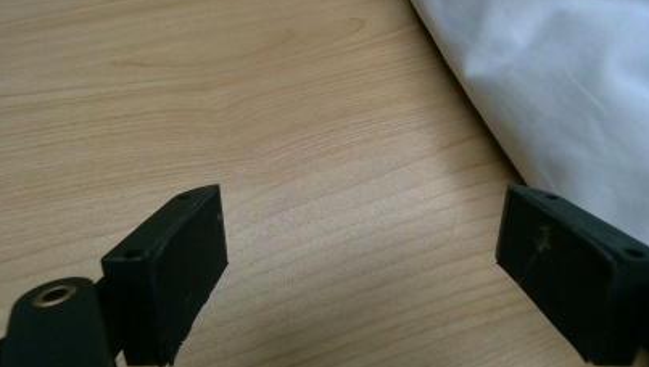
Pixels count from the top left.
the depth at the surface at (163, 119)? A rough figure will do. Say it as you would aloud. Seventeen centimetres.
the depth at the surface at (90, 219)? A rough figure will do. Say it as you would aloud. Fourteen centimetres.
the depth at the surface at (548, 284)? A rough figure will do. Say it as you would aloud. Eight centimetres.
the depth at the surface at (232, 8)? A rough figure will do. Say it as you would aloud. Twenty-one centimetres.
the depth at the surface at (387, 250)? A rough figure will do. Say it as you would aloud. Fourteen centimetres.
